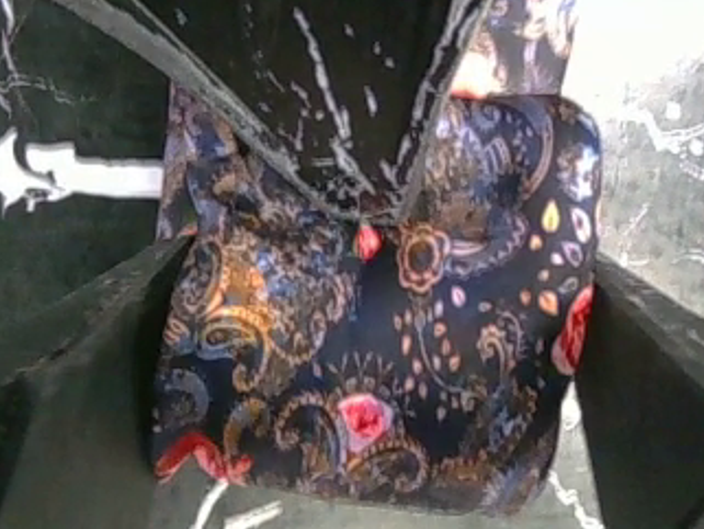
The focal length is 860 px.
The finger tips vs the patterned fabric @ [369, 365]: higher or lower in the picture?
higher
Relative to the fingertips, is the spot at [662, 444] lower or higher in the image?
lower
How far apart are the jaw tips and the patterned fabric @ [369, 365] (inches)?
1.3
